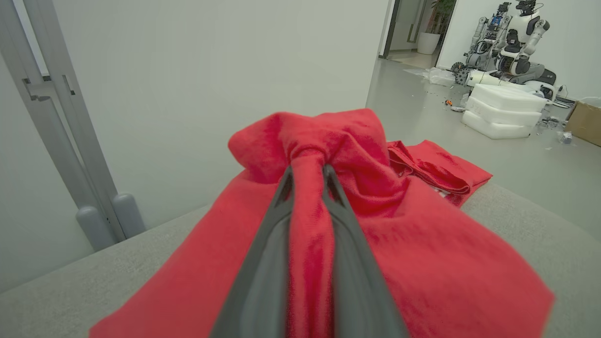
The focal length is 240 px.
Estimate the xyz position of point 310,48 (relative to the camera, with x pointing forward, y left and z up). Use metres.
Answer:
(0.702, -0.029, 0.361)

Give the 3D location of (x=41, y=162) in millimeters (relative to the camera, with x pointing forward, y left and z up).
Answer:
(403, 454, 11)

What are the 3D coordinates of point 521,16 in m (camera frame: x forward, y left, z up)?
(1.973, -1.968, 1.360)

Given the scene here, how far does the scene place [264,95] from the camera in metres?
0.669

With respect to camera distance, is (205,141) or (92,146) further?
(205,141)

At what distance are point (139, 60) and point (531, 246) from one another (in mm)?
708

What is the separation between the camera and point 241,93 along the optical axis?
615mm

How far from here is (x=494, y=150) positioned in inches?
62.13

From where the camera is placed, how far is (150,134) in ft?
1.681

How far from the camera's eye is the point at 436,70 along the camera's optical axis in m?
3.272

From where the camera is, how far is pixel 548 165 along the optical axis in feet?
4.740

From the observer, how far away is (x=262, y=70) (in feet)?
2.058

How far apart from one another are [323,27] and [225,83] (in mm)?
353

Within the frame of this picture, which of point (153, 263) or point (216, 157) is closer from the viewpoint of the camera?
point (153, 263)

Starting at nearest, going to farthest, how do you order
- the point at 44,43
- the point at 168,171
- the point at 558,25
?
1. the point at 44,43
2. the point at 168,171
3. the point at 558,25

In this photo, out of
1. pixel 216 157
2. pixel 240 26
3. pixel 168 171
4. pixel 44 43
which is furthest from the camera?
pixel 216 157

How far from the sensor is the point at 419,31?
4.467m

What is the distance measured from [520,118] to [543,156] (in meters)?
0.300

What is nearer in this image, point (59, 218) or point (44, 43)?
point (44, 43)

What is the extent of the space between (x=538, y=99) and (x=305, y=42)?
189.4 cm

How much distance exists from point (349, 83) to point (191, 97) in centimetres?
59.4

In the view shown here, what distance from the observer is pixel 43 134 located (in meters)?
0.389

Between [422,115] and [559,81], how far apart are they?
1891 mm
